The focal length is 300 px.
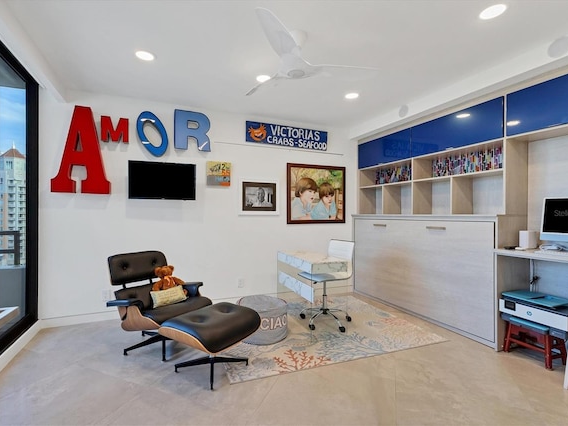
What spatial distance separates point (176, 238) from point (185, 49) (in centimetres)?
221

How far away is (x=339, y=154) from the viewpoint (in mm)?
4862

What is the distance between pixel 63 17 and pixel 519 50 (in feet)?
11.9

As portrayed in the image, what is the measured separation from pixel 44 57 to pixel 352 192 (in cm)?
420

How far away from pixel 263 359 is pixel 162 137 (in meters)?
2.80

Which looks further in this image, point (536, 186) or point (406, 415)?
point (536, 186)

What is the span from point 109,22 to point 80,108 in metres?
1.51

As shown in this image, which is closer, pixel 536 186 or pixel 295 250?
pixel 536 186

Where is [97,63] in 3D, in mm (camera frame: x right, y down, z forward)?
(-1762, -1409, 2726)

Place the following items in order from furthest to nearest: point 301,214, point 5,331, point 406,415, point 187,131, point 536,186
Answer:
1. point 301,214
2. point 187,131
3. point 536,186
4. point 5,331
5. point 406,415

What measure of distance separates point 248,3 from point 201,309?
238 centimetres

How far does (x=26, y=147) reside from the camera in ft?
9.82

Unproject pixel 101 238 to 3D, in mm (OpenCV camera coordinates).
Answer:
(-2159, 301, 3416)

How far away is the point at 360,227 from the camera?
4728 mm

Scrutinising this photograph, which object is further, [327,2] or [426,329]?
[426,329]

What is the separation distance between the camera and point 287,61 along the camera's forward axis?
7.03 ft

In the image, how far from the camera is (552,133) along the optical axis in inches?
110

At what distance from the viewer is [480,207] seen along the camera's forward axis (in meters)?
3.56

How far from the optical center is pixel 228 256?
4.07 metres

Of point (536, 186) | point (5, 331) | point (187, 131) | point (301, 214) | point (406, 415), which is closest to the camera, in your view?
point (406, 415)

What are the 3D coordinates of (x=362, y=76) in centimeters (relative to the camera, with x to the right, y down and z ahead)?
(62, -109, 242)

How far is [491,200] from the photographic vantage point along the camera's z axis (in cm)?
344

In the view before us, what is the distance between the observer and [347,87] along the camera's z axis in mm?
3343
